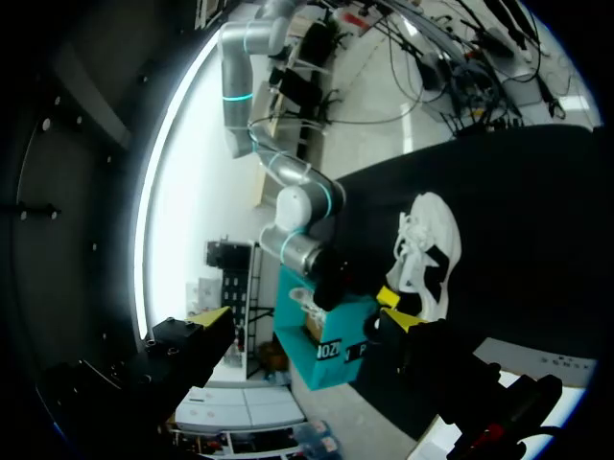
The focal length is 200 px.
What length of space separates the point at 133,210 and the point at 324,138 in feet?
9.838

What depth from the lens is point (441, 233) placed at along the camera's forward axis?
1.004ft

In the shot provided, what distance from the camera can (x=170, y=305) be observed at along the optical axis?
105.69 inches

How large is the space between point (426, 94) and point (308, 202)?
3.313ft

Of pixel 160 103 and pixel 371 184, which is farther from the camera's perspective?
pixel 160 103

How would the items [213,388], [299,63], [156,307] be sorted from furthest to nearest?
[299,63], [156,307], [213,388]

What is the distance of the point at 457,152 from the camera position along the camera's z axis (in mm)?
317

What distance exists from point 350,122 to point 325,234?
1.952 metres

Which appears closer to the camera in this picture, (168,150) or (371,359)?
(371,359)

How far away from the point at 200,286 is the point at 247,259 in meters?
0.851

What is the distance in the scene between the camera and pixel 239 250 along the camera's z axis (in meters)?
2.773

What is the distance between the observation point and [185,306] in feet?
9.129

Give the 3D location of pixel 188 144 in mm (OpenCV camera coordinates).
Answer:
(-1926, -1477, 2640)

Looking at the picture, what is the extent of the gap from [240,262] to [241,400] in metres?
2.200

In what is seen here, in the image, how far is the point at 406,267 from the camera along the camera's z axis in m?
0.325

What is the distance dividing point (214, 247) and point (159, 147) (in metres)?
1.820

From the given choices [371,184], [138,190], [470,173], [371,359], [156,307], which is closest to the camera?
[470,173]

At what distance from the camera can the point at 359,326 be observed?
1.560ft

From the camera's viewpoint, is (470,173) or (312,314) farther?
(312,314)

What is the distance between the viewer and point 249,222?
3151 millimetres

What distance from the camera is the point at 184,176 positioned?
2671mm

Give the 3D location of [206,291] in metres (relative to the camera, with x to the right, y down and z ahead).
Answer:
(-1.486, 0.839, 2.657)

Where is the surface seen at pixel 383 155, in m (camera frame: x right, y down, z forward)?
(0.673, -0.704, 1.611)
